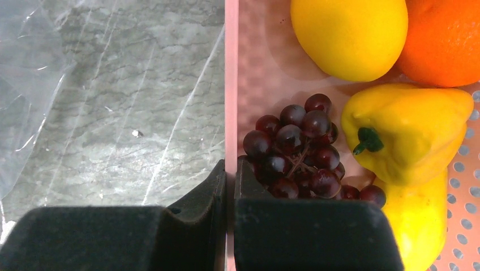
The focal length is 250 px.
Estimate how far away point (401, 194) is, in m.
0.165
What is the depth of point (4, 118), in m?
0.196
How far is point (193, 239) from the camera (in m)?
0.049
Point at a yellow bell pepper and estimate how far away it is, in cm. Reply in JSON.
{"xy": [404, 119], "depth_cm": 14.2}
